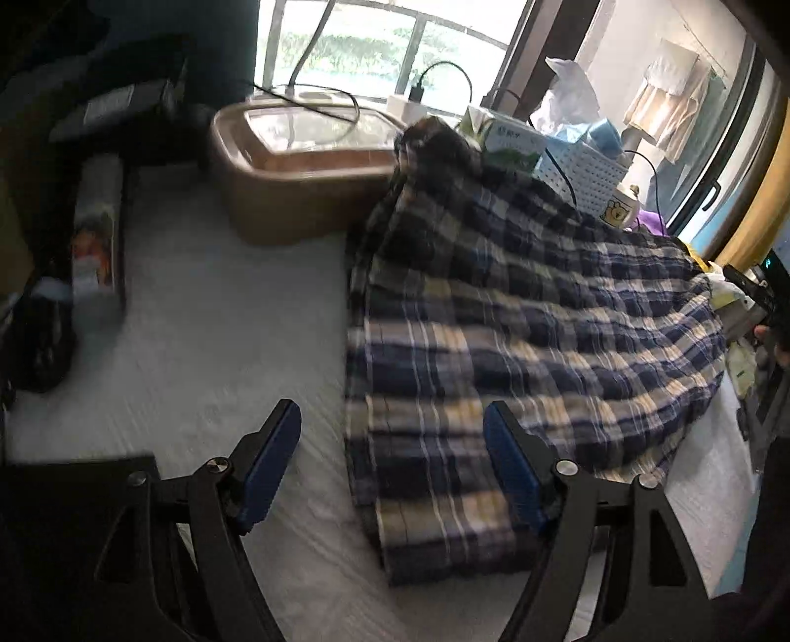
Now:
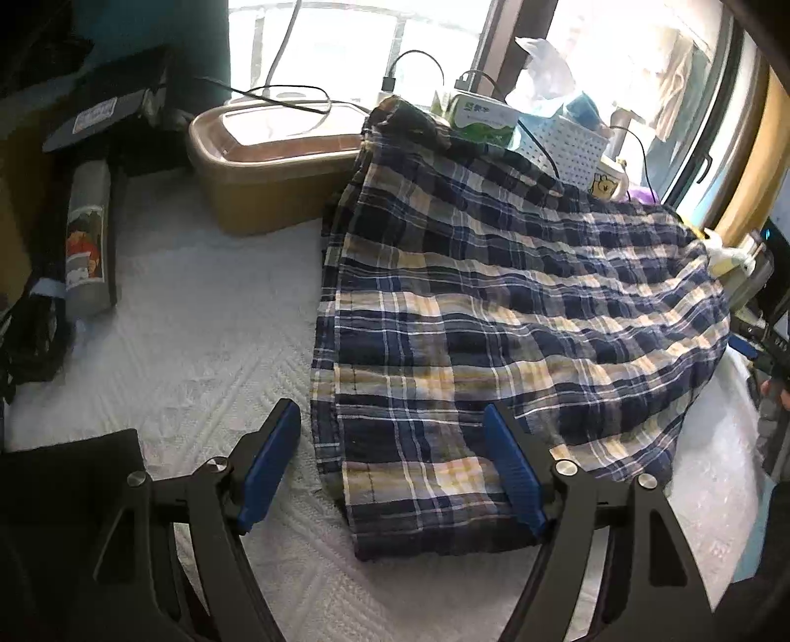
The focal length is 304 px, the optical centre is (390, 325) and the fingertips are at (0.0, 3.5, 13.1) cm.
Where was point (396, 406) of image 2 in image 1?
[428, 441]
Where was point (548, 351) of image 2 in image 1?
[564, 388]
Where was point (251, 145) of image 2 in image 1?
[278, 152]
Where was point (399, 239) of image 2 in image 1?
[426, 265]
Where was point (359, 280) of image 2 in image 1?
[386, 307]
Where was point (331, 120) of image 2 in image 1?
[359, 129]
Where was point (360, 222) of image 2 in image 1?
[390, 247]
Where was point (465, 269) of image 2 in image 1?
[488, 299]
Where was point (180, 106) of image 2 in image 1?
[200, 100]
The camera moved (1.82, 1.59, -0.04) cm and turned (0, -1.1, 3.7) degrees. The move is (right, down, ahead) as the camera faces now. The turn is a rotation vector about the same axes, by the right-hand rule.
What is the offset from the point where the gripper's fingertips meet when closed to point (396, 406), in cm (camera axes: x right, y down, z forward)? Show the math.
In image 1: (428, 441)
Lens distortion: small
With the camera's turn undone = (428, 441) rotated by (0, 1.1, -3.7) degrees = (441, 438)
Disparity in x = 441 - 396 = 45 px
Pixels from centre = 441 - 390 = 51 px
Depth = (focal length * move right - pixels from centre * move ahead) / disparity = (304 * 1.82 - 51 * (-0.04)) / 45 = (553.28 - (-2.04)) / 45 = 555.32 / 45 = 12.3 cm
Right of the camera = (x - centre x) * depth / focal length = (396 - 390) * 12.3 / 304 = 0.2 cm
Down from the camera = (y - centre y) * depth / focal length = (406 - 325) * 12.3 / 304 = 3.3 cm
From the fingertips = (right, down, depth) - fingertips = (0.2, 3.3, 12.3) - (0.0, 3.5, 13.1) = (0.2, -0.2, -0.8) cm
Between the fingers? yes
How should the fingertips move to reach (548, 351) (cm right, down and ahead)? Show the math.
In image 1: (564, 388)
Lens distortion: too large to triangulate
Depth ≈ 15.5 cm
Right of the camera ≈ 9.0 cm
Down from the camera ≈ 1.5 cm
From the fingertips = (right, down, depth) - fingertips = (9.0, 1.5, 15.5) - (0.0, 3.5, 13.1) = (9.0, -2.0, 2.4) cm
Between the fingers? no
